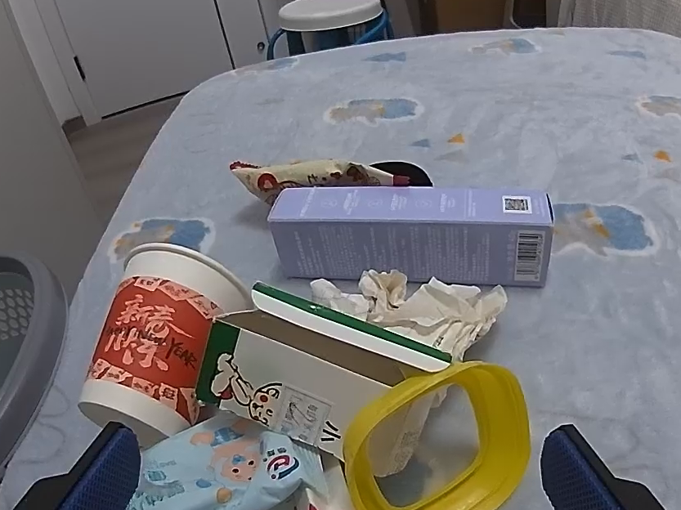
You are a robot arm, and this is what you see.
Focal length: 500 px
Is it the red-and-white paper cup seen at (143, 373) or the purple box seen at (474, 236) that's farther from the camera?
The purple box.
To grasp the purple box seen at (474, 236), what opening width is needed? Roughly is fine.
5 cm.
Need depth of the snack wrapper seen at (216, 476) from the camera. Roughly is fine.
18 cm.
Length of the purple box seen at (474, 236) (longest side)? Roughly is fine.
15 cm.
